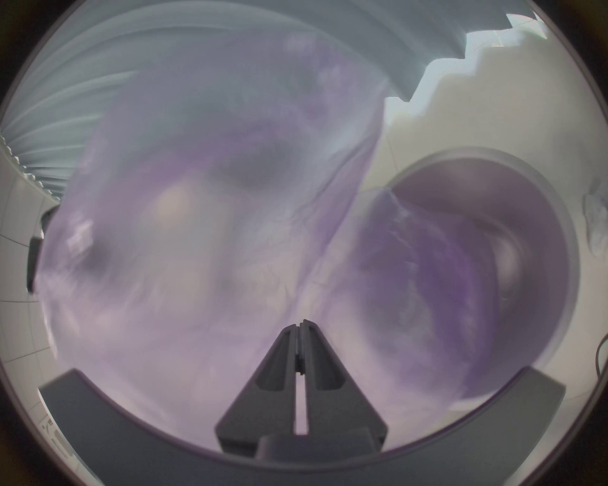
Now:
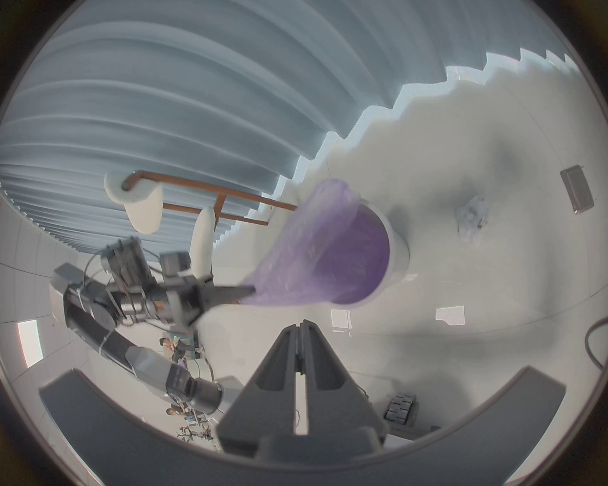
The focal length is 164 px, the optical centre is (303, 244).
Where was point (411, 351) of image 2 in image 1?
out of view
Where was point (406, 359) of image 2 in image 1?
out of view
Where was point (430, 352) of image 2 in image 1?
out of view
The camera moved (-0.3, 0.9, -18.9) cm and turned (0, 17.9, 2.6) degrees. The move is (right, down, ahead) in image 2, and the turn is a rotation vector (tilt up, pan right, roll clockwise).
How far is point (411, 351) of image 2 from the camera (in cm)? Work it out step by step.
In image 1: out of view, so can't triangulate
Estimated depth ≈ 36.7 cm
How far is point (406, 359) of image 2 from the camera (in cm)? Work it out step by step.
In image 1: out of view, so can't triangulate
Estimated depth ≈ 37.1 cm
